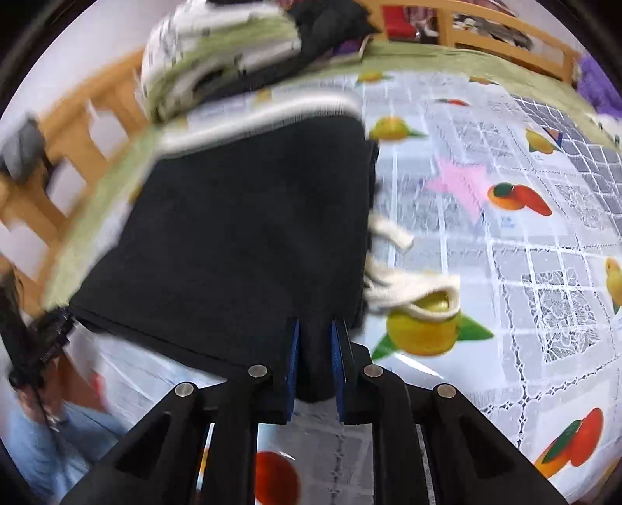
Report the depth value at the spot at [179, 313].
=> Somewhere near 155 mm.
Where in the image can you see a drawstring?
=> [408, 288]
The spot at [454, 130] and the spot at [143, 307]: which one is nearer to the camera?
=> That's the spot at [143, 307].
